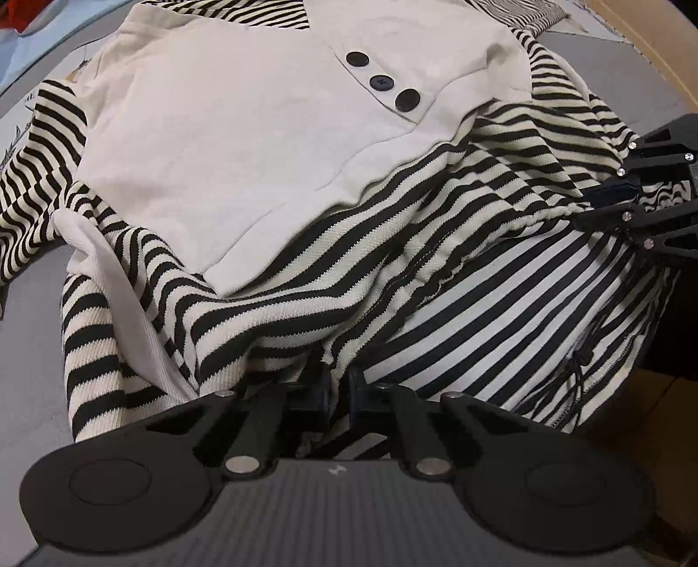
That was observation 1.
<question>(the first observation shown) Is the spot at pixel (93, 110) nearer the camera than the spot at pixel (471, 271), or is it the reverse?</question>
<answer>The spot at pixel (471, 271).</answer>
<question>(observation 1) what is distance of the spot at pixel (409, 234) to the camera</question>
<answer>17.9 cm.</answer>
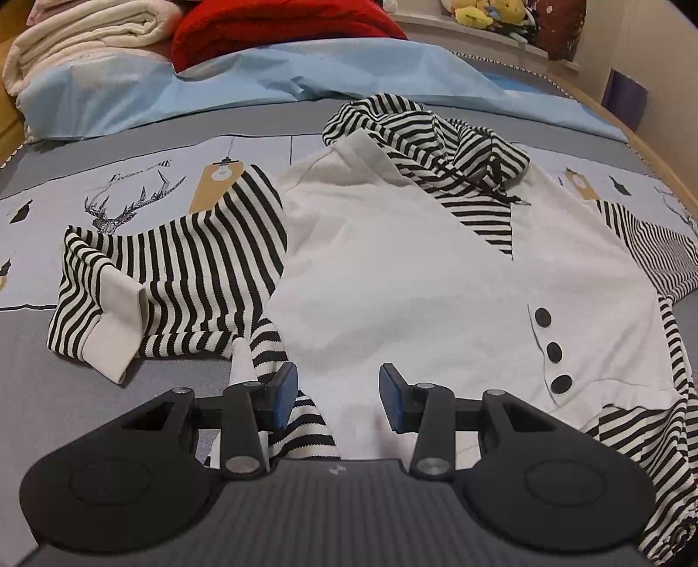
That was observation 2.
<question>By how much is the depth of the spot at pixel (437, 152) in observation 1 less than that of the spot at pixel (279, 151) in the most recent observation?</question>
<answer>28.6 cm.</answer>
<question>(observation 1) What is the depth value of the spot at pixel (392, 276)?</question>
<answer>17.6 cm.</answer>
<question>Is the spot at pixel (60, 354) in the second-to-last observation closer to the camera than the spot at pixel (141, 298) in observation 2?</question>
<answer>Yes.</answer>
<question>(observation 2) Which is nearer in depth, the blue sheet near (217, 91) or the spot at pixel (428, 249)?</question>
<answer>The spot at pixel (428, 249).</answer>
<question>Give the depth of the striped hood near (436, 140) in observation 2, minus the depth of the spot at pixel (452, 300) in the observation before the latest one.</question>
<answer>23.8 cm.</answer>
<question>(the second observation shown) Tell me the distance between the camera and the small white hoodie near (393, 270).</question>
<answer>31.5 cm.</answer>
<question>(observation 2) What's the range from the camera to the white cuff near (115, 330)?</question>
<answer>27.2 cm.</answer>
